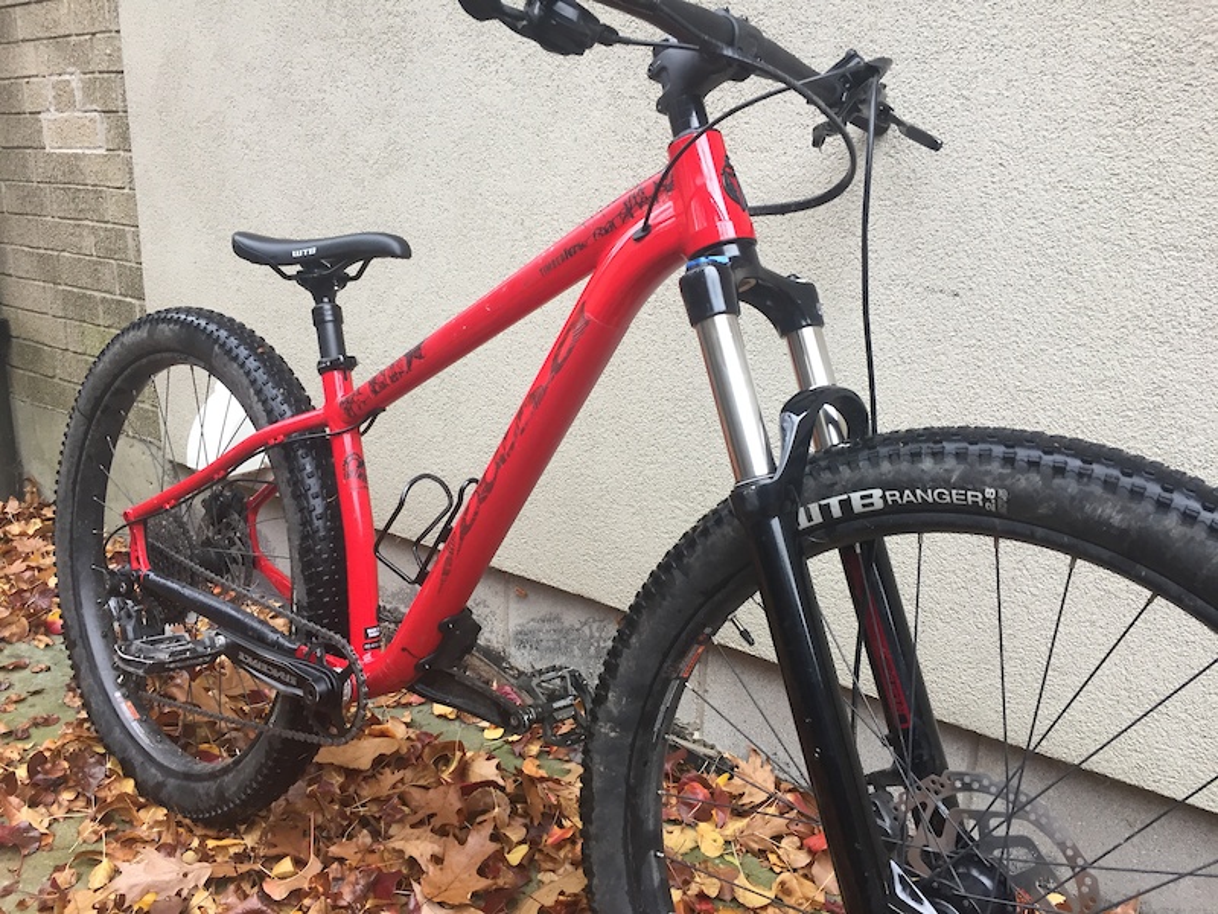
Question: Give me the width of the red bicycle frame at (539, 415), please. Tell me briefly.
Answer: The red bicycle frame at (539, 415): about 0.17 m.

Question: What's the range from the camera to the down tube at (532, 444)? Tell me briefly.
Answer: Around 1.24 m.

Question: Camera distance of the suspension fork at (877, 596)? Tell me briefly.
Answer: I'd estimate 1.09 m.

